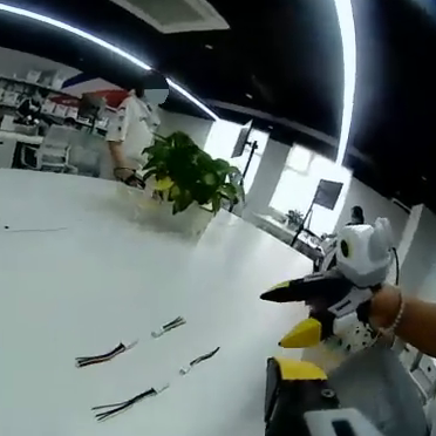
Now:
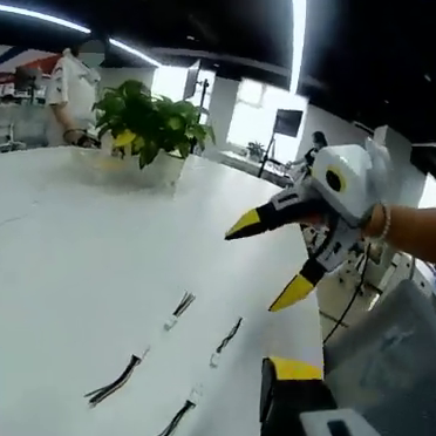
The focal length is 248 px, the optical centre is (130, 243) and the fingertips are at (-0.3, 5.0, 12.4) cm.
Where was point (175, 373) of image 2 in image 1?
[148, 367]
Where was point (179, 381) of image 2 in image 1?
[150, 374]
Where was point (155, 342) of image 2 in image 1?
[142, 340]
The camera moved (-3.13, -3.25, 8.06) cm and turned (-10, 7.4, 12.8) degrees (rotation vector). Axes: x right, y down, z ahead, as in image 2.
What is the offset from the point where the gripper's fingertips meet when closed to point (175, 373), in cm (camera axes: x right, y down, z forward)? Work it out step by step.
Same point in image 1: (148, 367)
Lens distortion: significant, but it mostly cancels in the depth
Corrected for the turn = (148, 367) rotated by (10, -7.4, -12.8) degrees = (136, 313)
Parallax in y = 313 − 373 = -60 px
Pixels from centre = 313 − 243 = 70 px
Depth = (focal length × move down − pixels from centre × move ahead) / parallax = (248 × (-3.25) − 70 × 8.06) / (-60) = (-806 − 564.2) / (-60) = -1370.2 / (-60) = 22.8 cm
Right of the camera ≈ 4.6 cm
Down from the camera ≈ 13.3 cm
From the fingertips = (right, down, depth) − fingertips = (4.6, 13.3, 22.8) − (-0.3, 5.0, 12.4) = (4.9, 8.3, 10.4) cm
If I closed now, would that point be between the fingertips? no
